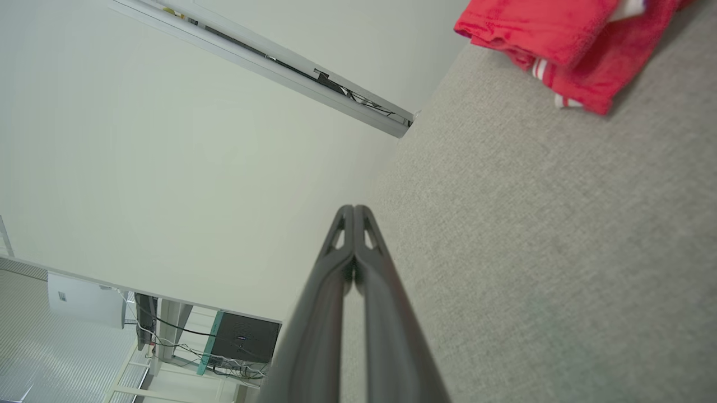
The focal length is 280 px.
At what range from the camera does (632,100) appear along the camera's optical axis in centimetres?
12.7

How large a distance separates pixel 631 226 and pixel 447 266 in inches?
4.36

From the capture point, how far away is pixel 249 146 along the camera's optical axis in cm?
71.3

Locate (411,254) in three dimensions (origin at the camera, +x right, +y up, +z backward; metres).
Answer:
(0.049, -0.052, -0.249)

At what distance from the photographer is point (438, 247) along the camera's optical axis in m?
0.219

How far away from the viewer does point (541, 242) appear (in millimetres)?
145

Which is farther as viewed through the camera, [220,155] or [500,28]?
[220,155]

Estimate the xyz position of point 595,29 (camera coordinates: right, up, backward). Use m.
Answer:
(0.106, 0.075, -0.116)

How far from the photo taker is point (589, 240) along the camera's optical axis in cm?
12.5

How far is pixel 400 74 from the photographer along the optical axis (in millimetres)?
628

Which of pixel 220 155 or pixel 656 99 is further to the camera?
pixel 220 155

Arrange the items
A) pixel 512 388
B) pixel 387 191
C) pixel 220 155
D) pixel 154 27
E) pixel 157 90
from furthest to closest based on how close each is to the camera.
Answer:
pixel 220 155 → pixel 157 90 → pixel 154 27 → pixel 387 191 → pixel 512 388

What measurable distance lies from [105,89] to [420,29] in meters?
0.720

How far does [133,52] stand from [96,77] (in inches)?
4.59

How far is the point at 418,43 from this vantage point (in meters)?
0.589

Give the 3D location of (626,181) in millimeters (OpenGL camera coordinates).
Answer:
(121, 7, -119)

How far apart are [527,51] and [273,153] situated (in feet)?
2.173

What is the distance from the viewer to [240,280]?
1.044 m

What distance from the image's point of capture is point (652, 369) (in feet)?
0.302

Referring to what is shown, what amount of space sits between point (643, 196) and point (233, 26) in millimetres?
680

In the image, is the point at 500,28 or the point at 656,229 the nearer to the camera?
the point at 656,229

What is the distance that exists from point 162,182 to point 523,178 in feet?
2.887

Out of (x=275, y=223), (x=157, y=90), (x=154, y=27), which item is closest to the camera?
(x=154, y=27)
